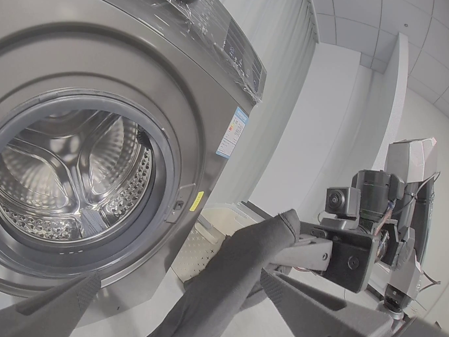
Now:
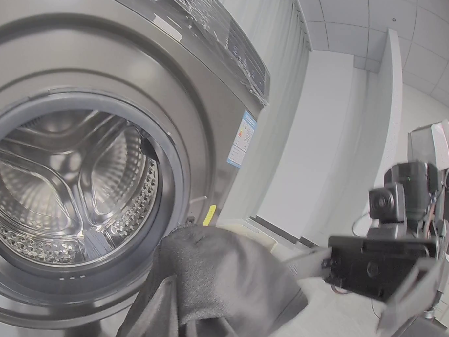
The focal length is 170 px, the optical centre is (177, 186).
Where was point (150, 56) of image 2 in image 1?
[148, 59]
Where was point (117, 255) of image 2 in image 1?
[112, 233]
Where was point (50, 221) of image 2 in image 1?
[48, 200]
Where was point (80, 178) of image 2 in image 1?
[78, 159]
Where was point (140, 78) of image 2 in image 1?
[139, 79]
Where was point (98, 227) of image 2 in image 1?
[94, 206]
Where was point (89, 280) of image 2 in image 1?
[86, 254]
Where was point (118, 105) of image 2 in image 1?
[118, 105]
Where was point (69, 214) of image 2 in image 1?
[67, 194]
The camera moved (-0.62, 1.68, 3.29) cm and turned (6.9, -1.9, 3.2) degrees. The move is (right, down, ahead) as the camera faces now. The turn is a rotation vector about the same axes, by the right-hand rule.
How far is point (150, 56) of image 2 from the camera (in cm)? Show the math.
In image 1: (148, 59)
Lens distortion: too large to triangulate
Depth ≈ 16.5 cm
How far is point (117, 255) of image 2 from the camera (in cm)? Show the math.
In image 1: (112, 233)
Lens distortion: too large to triangulate
Depth ≈ 33.4 cm
